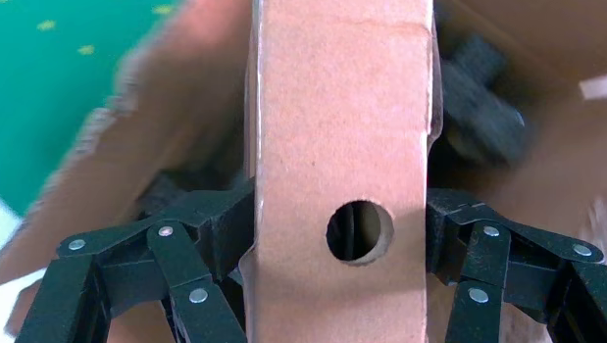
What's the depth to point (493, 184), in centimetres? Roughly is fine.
Roughly 40 centimetres
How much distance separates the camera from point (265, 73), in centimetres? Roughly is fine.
Roughly 12 centimetres
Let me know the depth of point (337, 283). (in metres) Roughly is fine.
Roughly 0.13 metres
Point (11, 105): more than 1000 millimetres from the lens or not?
No
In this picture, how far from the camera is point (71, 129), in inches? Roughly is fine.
Roughly 20 inches
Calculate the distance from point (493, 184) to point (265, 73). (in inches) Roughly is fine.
Roughly 13 inches
